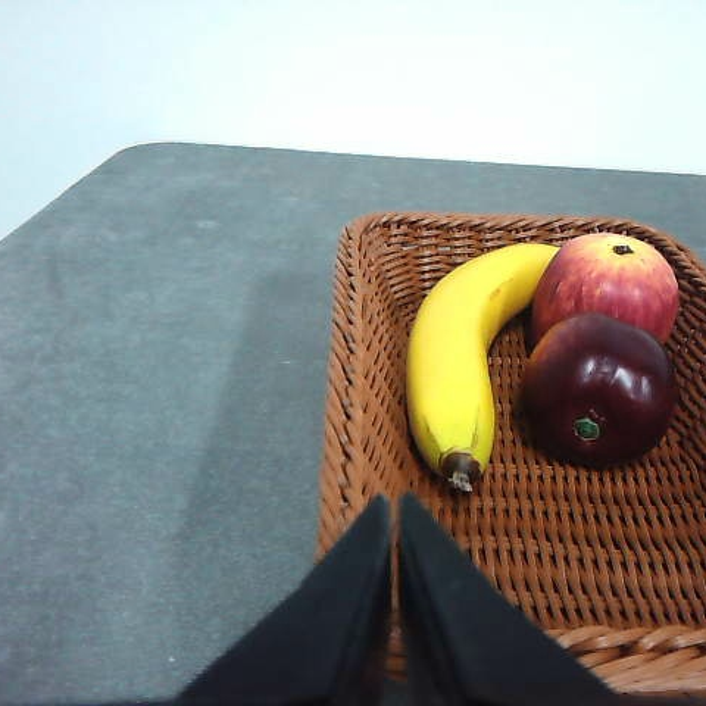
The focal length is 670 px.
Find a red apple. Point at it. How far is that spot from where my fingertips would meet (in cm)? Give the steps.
Where the fingertips would meet: at (400, 514), depth ≈ 12.3 cm
Red apple: at (614, 275), depth ≈ 31.4 cm
Forward = object depth − fingertip depth = 31.4 − 12.3 = 19.1 cm
Right of the fingertips ≈ 10.2 cm
Down from the fingertips ≈ -6.6 cm
Distance = √(forward² + right² + down²) = √(19.1² + 10.2² + (-6.6)²) = 22.6 cm
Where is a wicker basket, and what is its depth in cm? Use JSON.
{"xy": [689, 569], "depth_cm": 25.2}
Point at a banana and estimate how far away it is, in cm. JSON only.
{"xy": [464, 312], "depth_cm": 32.0}
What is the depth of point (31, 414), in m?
0.316
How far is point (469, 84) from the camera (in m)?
0.652
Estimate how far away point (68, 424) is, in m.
0.311
